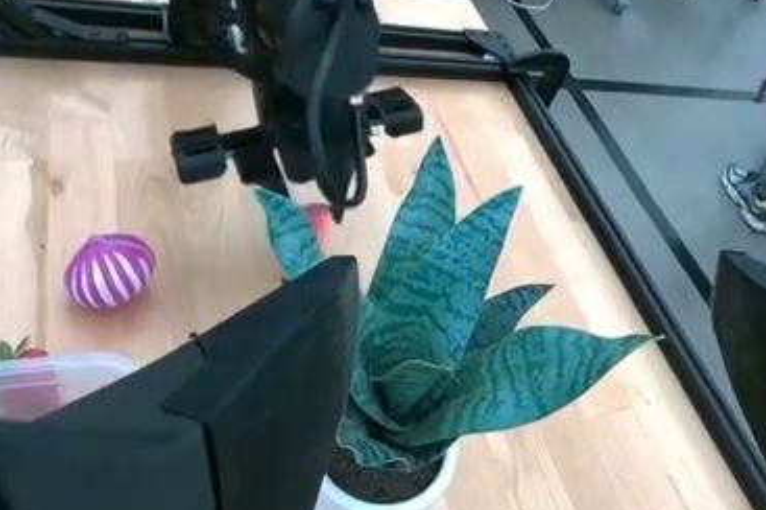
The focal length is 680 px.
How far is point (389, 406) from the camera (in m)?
0.35
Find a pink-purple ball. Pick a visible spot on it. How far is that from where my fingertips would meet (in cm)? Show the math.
Where the fingertips would meet: at (536, 279), depth ≈ 10.9 cm
Pink-purple ball: at (111, 268), depth ≈ 44.9 cm
Forward = object depth - fingertip depth = 44.9 - 10.9 = 34.0 cm
Right of the fingertips ≈ -25.2 cm
Down from the fingertips ≈ 5.1 cm
Distance = √(forward² + right² + down²) = √(34.0² + (-25.2)² + 5.1²) = 42.6 cm
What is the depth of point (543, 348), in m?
0.33
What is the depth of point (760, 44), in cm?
356.6
